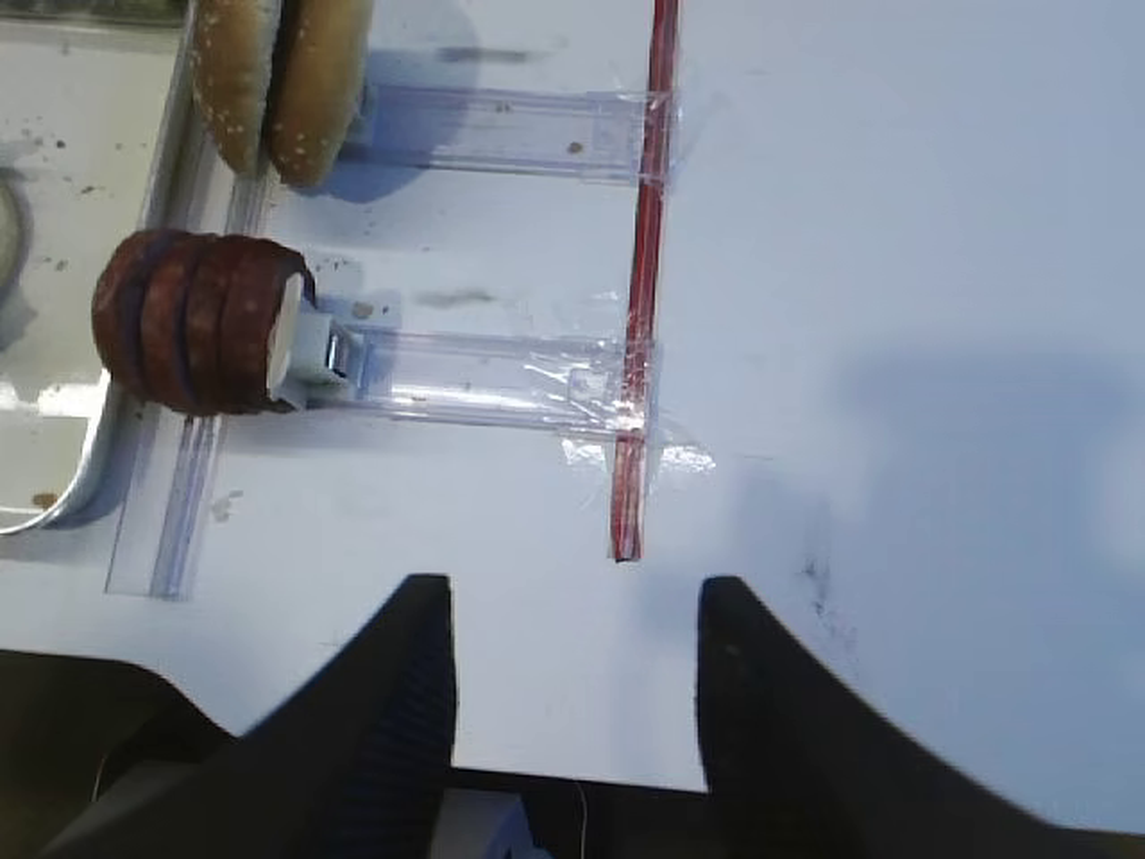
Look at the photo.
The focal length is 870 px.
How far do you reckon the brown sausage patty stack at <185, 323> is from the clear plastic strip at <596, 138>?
The segment joining the brown sausage patty stack at <185, 323> and the clear plastic strip at <596, 138> has a length of 17.8 centimeters.
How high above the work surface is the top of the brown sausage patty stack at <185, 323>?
Measured up from the work surface, the highest point of the brown sausage patty stack at <185, 323> is at 7.3 centimeters.
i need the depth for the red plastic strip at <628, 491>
The range from the camera to the red plastic strip at <628, 491> is 32.9 centimeters.
